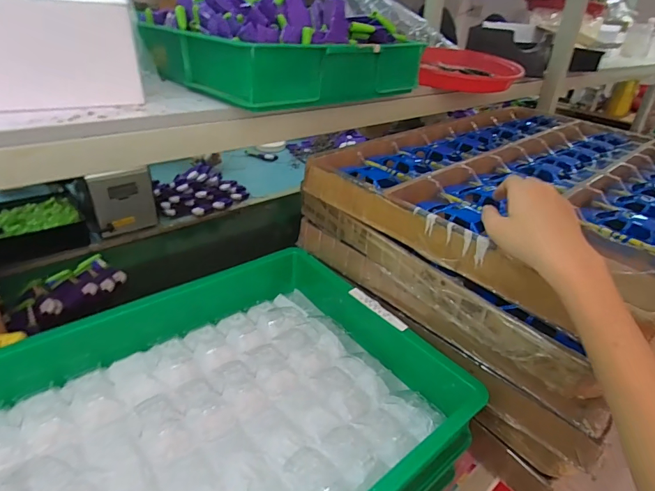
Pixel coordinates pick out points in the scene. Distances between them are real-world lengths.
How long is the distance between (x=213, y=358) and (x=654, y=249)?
53.8 cm

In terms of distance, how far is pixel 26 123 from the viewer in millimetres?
449

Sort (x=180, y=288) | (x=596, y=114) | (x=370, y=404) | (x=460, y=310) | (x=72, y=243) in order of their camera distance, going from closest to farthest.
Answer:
(x=460, y=310)
(x=370, y=404)
(x=180, y=288)
(x=72, y=243)
(x=596, y=114)

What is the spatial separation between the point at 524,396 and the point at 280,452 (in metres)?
0.27

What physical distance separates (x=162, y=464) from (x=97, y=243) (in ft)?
2.18

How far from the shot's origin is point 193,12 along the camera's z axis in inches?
23.69

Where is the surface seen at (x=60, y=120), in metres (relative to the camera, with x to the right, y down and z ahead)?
(-0.283, -0.133, 0.458)

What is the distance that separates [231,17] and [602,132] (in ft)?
2.42

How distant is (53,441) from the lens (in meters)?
0.43

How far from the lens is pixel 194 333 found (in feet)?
1.85

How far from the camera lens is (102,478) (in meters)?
0.40

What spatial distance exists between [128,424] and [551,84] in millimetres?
1176

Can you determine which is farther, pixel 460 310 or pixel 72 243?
pixel 72 243

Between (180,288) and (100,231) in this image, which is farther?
(100,231)

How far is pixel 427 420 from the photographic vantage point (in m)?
0.45

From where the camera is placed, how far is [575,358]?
34.5 cm

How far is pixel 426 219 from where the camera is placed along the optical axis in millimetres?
455

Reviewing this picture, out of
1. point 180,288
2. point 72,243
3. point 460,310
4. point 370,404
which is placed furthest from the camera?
point 72,243

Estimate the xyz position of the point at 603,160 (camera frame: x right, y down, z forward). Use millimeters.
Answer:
(463, -143, 659)

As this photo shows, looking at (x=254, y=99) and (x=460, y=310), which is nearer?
(x=460, y=310)

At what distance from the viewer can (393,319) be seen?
0.51m

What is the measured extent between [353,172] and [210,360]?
1.025 feet

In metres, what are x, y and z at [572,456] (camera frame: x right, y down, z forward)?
(0.254, 0.219, 0.409)
